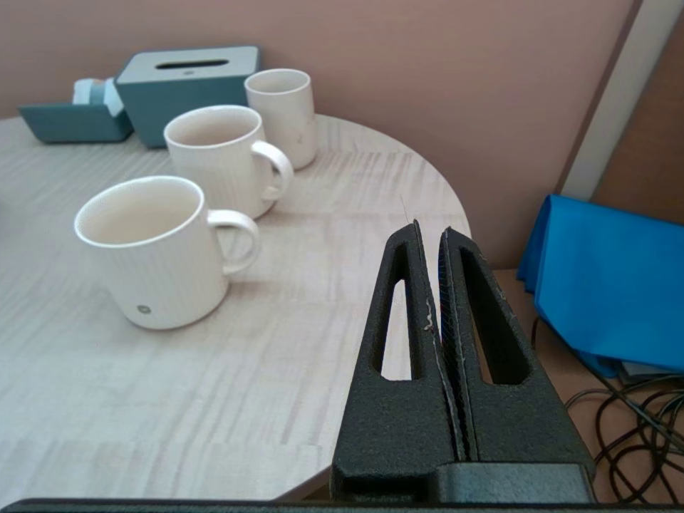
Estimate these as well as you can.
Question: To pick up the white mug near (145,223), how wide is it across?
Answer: 9.7 centimeters.

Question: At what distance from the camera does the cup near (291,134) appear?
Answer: 52.9 centimeters.

